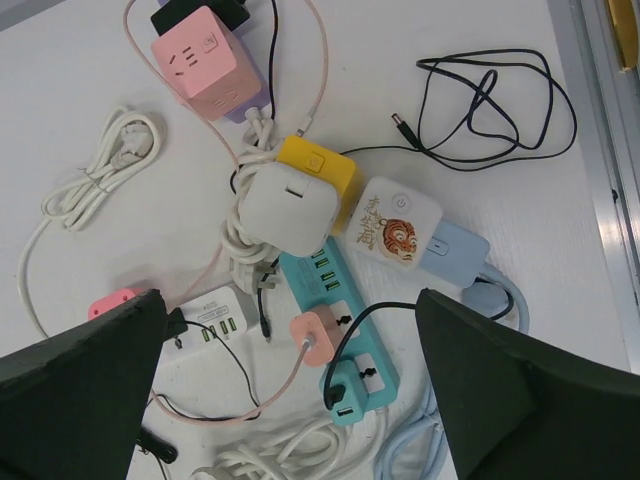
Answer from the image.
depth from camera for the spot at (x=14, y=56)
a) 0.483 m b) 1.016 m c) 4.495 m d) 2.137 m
a
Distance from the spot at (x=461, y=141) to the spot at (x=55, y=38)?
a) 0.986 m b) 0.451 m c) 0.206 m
b
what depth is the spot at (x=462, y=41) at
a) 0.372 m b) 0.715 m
a
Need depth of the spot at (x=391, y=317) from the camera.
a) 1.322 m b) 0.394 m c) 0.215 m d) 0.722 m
b
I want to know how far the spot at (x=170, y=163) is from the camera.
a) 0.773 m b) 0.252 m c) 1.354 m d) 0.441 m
d
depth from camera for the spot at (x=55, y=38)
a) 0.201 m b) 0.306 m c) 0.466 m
c
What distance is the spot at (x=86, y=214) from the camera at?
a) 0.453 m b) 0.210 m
a
